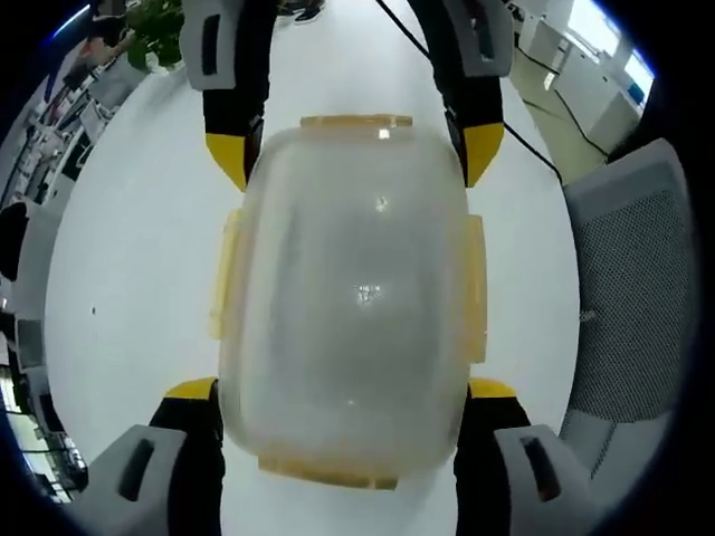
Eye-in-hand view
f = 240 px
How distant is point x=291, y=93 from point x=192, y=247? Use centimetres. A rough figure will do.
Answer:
Between point x=192, y=247 and point x=291, y=93, the distance is 21 cm.
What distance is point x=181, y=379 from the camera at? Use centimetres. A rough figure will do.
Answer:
Measured from the camera, point x=181, y=379 is 16 cm away.
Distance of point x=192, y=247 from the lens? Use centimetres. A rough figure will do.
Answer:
From the viewpoint of this photo, point x=192, y=247 is 18 cm away.
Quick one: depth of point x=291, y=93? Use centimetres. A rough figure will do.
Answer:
From where the picture was taken, point x=291, y=93 is about 22 cm away.
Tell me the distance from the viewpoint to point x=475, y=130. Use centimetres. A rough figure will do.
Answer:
The estimated depth of point x=475, y=130 from the camera is 9 cm.
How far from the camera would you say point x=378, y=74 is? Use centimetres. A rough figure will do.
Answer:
The depth of point x=378, y=74 is 22 cm.
